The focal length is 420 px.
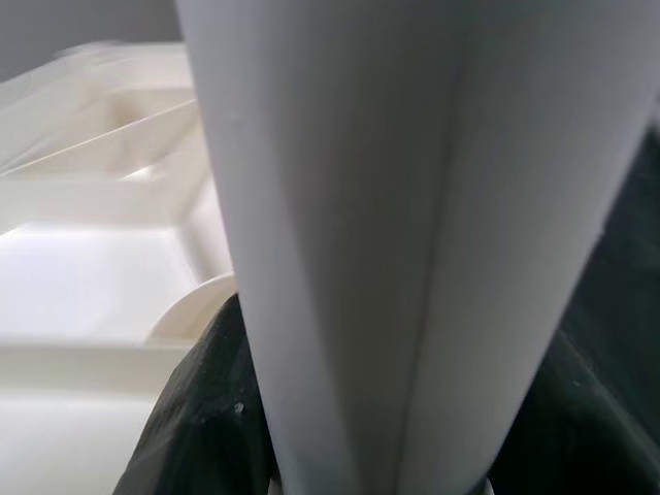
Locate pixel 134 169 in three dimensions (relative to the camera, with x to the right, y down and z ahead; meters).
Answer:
(-0.157, -0.059, 0.335)

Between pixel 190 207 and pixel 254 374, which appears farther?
pixel 190 207

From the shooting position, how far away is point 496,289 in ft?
0.177

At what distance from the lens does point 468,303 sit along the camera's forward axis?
2.12 inches

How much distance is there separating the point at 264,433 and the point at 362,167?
0.134 ft

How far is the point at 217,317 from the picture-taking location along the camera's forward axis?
0.234ft

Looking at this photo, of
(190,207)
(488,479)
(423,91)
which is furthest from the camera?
(190,207)

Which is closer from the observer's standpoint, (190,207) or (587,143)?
(587,143)

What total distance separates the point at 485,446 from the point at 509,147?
1.61 inches

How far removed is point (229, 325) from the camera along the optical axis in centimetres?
6.5

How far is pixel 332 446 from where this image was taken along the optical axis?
57mm

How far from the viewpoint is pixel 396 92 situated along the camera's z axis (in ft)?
0.141

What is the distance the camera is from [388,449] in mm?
56

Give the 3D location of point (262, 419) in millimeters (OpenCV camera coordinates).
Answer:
(-10, 25, 60)

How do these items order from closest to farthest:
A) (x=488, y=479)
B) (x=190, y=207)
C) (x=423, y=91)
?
(x=423, y=91) < (x=488, y=479) < (x=190, y=207)

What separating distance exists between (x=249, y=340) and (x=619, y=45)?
0.188 feet

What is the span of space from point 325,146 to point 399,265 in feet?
0.055

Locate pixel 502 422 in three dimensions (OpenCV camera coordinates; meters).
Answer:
(0.024, 0.025, 0.058)

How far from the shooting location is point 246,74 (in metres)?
0.047

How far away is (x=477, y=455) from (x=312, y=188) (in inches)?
1.72

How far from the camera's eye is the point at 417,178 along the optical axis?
0.046m

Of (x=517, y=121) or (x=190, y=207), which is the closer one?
(x=517, y=121)
